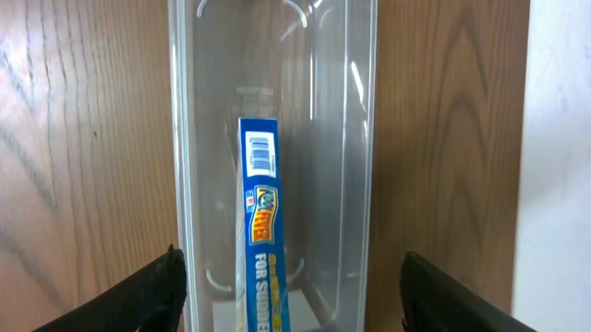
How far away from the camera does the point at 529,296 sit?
1.334 feet

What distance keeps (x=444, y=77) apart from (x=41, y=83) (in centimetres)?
39.0

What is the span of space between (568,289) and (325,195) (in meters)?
0.325

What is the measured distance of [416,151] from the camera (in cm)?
34.7

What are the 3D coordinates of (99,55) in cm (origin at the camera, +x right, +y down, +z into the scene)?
(-15.8, -8.9, 24.2)

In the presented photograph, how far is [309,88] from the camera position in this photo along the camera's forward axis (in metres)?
0.297

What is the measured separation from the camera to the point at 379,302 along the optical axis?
364mm

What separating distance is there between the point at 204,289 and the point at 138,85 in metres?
0.201

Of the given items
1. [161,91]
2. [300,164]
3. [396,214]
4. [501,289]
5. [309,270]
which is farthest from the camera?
[501,289]

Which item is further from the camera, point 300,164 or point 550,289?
point 550,289

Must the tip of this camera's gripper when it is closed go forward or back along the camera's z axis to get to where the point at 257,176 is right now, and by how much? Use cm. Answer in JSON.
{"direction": "forward", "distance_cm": 8.3}

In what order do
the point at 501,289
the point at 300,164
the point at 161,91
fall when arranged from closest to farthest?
the point at 161,91 → the point at 300,164 → the point at 501,289

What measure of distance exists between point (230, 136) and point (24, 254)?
0.644 ft

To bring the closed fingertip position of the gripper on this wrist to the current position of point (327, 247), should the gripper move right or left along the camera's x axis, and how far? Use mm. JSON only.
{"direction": "right", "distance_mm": 38}

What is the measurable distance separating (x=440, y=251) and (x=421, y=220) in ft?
0.185

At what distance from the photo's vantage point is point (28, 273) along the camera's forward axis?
0.250 metres

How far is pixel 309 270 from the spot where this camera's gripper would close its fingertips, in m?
0.248

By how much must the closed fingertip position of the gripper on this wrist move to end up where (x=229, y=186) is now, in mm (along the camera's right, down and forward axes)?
(-61, -13, 194)

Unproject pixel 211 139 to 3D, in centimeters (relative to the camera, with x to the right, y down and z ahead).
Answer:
(-7.6, -2.3, 27.7)

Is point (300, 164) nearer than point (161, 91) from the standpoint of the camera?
No

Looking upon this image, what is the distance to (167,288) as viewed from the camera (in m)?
0.081

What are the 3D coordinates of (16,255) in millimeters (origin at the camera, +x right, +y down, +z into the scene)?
(-229, 76, 246)

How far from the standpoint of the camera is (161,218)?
0.903 feet

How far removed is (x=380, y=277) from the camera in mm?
359

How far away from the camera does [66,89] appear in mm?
239

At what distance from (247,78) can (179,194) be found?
0.124 m
